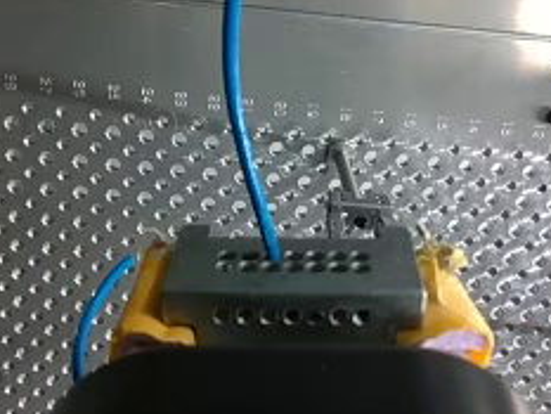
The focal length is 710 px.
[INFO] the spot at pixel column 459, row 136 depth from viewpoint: 458 millimetres.
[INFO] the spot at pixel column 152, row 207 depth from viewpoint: 478 millimetres.
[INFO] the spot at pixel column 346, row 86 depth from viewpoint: 450 millimetres.
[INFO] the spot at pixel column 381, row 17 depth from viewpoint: 437 millimetres.
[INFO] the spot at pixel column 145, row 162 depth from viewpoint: 470 millimetres.
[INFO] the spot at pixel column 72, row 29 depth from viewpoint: 444 millimetres.
